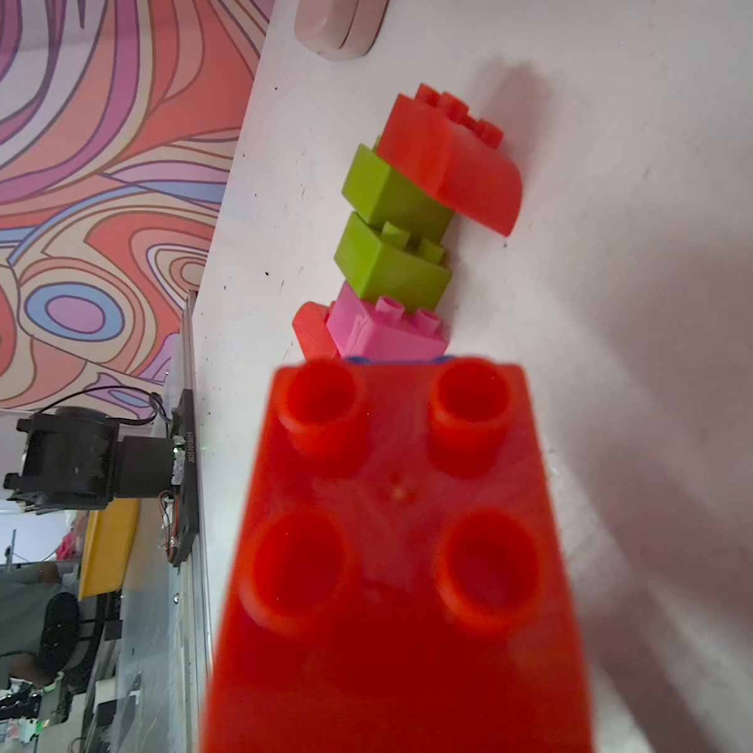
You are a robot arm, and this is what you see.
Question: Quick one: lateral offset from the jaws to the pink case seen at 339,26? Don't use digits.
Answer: Left forty millimetres.

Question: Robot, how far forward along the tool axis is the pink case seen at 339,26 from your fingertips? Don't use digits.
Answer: Two hundred twenty-six millimetres.

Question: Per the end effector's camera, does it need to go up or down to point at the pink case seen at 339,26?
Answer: Up.

